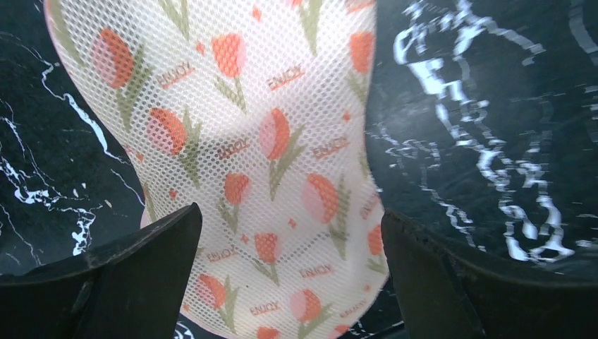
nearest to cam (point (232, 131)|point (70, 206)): Point (232, 131).
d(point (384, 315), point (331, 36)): 23.7 centimeters.
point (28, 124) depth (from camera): 23.5 centimeters.
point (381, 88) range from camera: 20.6 centimeters.
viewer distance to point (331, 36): 15.9 centimeters.
